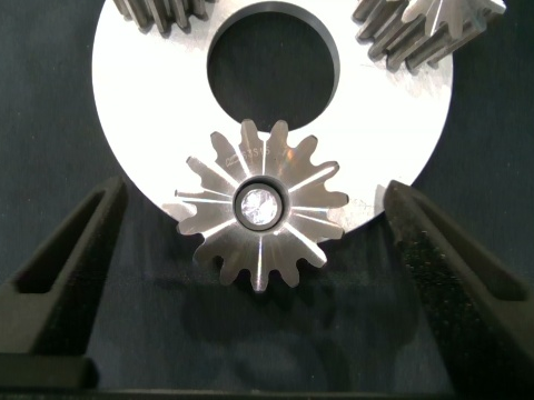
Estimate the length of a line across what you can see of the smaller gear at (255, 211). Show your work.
True size ≈ 4.5 cm
Edge pixels: (207, 263), (314, 150)
Apparent size = √((314 − 207)² + (263 − 150)²) = 156 px
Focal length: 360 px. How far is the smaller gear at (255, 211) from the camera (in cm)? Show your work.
Depth = focal length × true size / apparent size = 360 × 4.5 / 156 = 10.4 cm
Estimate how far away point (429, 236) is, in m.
0.097
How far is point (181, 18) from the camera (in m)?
0.133
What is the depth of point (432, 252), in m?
0.095
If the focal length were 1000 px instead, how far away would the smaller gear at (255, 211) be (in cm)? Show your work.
Depth = focal length × true size / apparent size = 1000 × 4.5 / 156 = 28.8 cm
